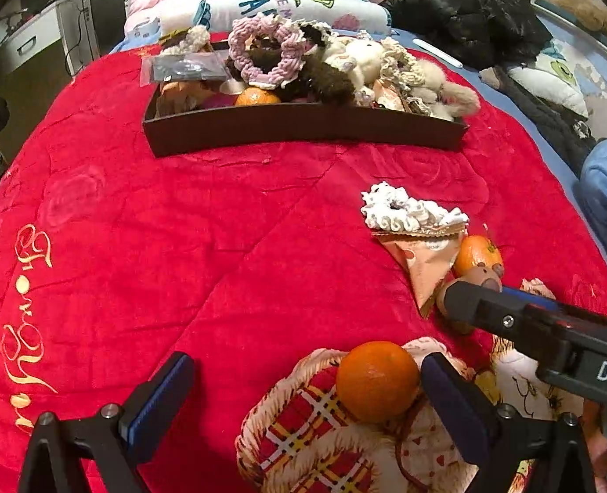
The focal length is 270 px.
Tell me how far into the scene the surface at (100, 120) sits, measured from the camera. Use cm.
Approximately 22.8cm.

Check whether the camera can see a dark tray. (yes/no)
Yes.

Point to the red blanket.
(174, 245)

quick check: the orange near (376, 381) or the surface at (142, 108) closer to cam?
The orange near (376, 381).

